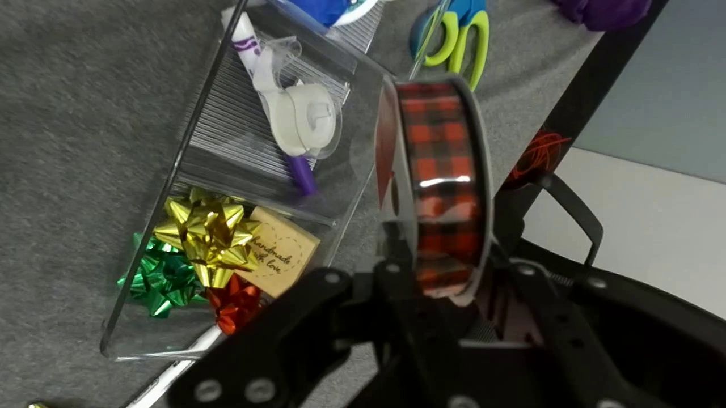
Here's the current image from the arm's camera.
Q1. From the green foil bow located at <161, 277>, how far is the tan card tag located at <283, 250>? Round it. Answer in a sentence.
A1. It's about 8 cm.

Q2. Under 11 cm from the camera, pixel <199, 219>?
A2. no

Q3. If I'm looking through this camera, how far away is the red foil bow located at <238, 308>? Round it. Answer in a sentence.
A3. It's roughly 28 cm from the lens.

